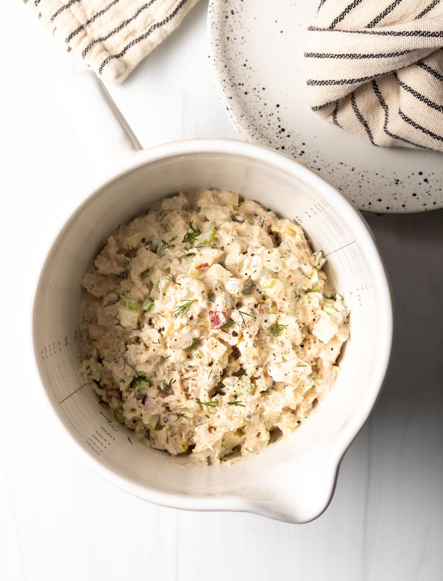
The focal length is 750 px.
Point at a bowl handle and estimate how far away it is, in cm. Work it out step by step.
Position in the image: (99, 118)
Edges: (73, 75), (121, 158)
Size in pixels = sqrt((121 - 73)**2 + (158 - 75)**2) = 96 px
Actual size ~ 4.5 cm
Depth = focal length * actual size / size in pixels = 750 * 4.5 / 96 = 35.2 cm
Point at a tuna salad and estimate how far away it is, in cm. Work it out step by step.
Position in the image: (210, 327)
Edges: (154, 206), (266, 443)
Size in pixels = sqrt((266 - 154)**2 + (443 - 206)**2) = 262 px
Actual size ~ 14.3 cm
Depth = focal length * actual size / size in pixels = 750 * 14.3 / 262 = 40.9 cm
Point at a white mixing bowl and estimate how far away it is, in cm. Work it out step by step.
Position in the image: (347, 272)
Edges: (92, 76), (284, 519)
Size in pixels = sqrt((284 - 92)**2 + (519 - 76)**2) = 483 px
Actual size ~ 24.6 cm
Depth = focal length * actual size / size in pixels = 750 * 24.6 / 483 = 38.2 cm
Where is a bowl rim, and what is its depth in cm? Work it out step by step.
Position in the image: (335, 202)
Edges: (213, 510), (233, 141)
Size in pixels = sqrt((233 - 213)**2 + (510 - 141)**2) = 370 px
Actual size ~ 17.7 cm
Depth = focal length * actual size / size in pixels = 750 * 17.7 / 370 = 35.9 cm
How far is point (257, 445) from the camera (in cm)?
41.5
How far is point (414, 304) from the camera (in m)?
0.496
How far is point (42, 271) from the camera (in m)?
0.366
